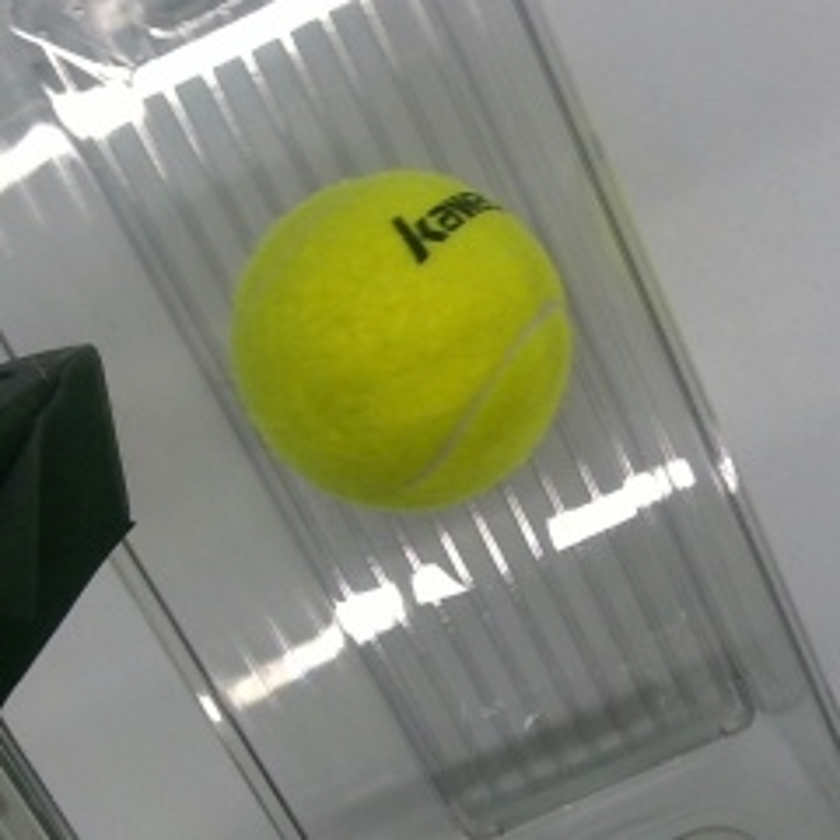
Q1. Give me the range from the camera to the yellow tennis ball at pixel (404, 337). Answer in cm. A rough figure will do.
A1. It's about 13 centimetres away.

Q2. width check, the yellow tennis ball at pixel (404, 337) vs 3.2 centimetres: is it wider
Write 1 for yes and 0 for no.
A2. 1

